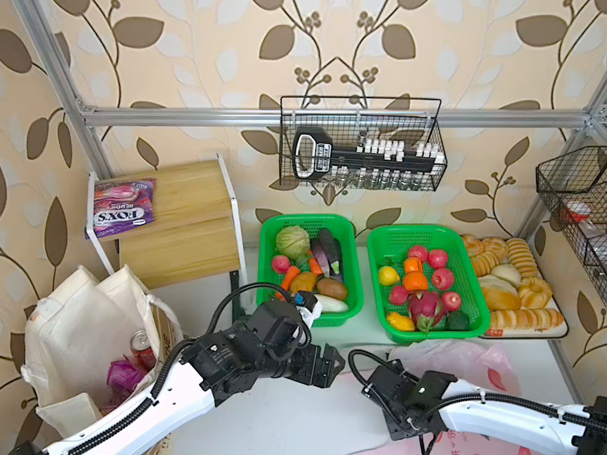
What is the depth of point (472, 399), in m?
0.546
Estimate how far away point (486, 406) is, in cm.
53.7
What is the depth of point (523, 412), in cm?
50.6
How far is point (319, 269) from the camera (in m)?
1.109
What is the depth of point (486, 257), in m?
1.120
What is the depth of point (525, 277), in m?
1.088
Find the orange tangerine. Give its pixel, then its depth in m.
(415, 280), 1.062 m
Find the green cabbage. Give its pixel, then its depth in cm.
(293, 240), 111.7 cm
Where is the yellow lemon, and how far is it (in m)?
(388, 276), 1.091 m
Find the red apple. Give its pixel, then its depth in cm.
(443, 279), 106.9 cm
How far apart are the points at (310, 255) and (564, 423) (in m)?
0.778
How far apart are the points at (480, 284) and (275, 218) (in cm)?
59.4
